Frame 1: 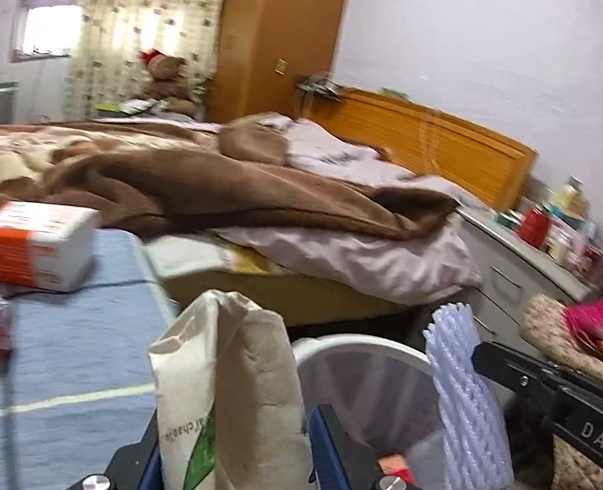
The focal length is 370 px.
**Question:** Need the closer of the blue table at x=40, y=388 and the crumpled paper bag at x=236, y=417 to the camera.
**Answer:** The crumpled paper bag is nearer the lens.

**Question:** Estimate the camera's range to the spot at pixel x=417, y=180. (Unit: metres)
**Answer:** 1.218 metres, roughly.

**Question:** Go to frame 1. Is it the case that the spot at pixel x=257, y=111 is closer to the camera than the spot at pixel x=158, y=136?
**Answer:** Nope

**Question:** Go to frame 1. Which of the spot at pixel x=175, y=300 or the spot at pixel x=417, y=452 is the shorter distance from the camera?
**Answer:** I'd say the spot at pixel x=417, y=452.

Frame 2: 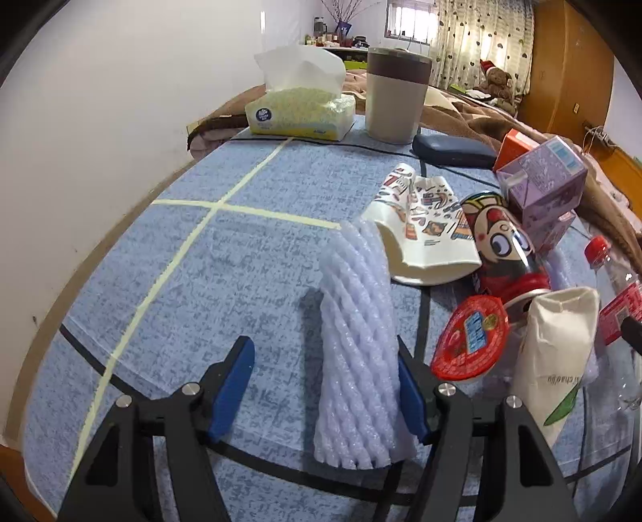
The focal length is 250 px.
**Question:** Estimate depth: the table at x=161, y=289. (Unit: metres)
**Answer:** It's roughly 0.139 metres from the lens.

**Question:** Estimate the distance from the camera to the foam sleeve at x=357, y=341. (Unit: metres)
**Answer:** The camera is 0.094 metres from the foam sleeve at x=357, y=341.

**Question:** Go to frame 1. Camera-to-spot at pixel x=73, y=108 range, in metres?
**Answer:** Maybe 2.082 metres.

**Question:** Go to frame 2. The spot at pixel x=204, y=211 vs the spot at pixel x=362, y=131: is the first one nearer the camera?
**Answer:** Yep

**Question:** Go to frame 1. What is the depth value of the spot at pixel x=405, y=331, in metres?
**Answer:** Roughly 1.058 metres from the viewpoint.

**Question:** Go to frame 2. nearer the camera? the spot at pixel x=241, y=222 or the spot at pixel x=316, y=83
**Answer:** The spot at pixel x=241, y=222, it seems.

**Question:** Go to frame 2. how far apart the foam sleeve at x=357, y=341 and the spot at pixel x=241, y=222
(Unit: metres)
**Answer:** Just about 0.128 metres.

